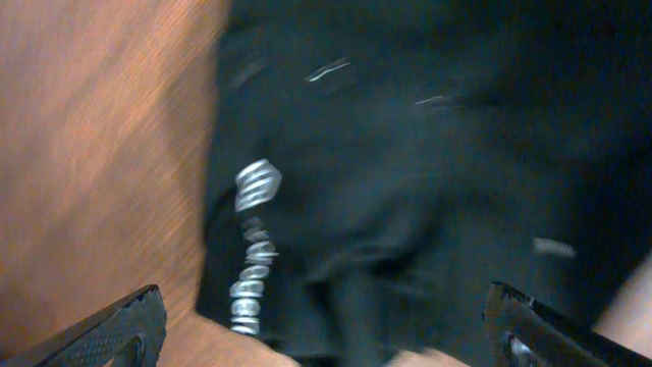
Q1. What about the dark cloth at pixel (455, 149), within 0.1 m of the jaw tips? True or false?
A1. false

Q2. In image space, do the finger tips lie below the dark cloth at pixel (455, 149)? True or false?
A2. true

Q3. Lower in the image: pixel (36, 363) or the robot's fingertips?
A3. pixel (36, 363)

